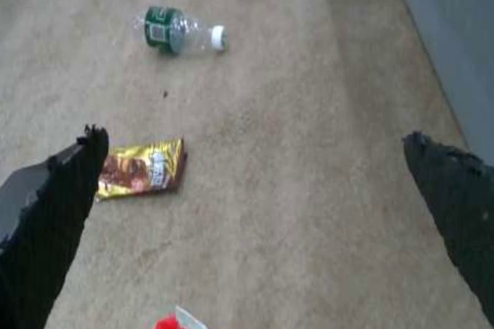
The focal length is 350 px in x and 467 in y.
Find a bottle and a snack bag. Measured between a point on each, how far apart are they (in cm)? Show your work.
Bottle: at (173, 32), depth ≈ 63.7 cm
Snack bag: at (137, 170), depth ≈ 51.9 cm
Gap in the image plane ≈ 18.3 cm
Depth gap = 63.7 − 51.9 = 11.8 cm
Total distance = √(gap in the image plane² + depth gap²) = √(18.3² + 11.8²) = 21.8 cm
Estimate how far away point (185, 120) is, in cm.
56.8
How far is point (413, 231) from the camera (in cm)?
38.1
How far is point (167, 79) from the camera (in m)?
0.64
